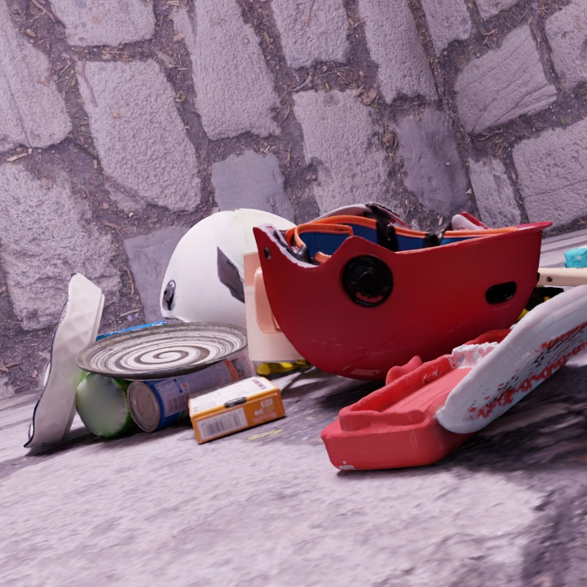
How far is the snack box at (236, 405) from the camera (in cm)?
67.3
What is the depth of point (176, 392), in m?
0.754
